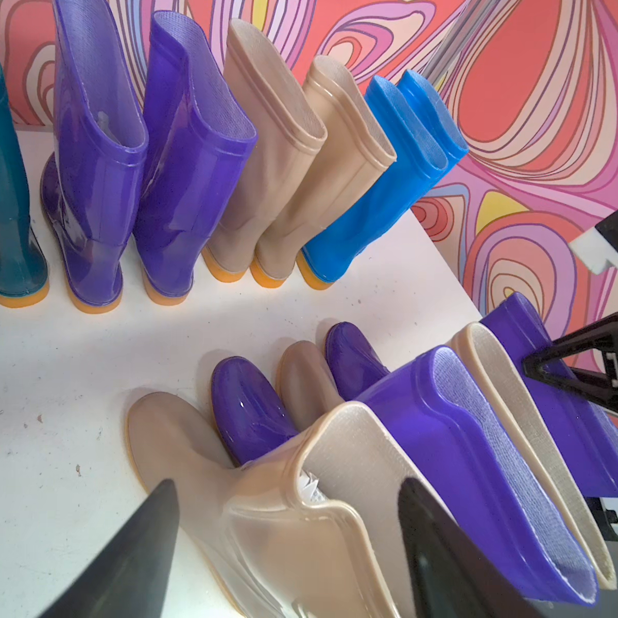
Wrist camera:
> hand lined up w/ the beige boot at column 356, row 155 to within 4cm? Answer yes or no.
No.
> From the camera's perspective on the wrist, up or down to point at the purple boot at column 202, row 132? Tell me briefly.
In the picture, up.
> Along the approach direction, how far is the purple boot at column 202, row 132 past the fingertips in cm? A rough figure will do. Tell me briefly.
Approx. 22cm.
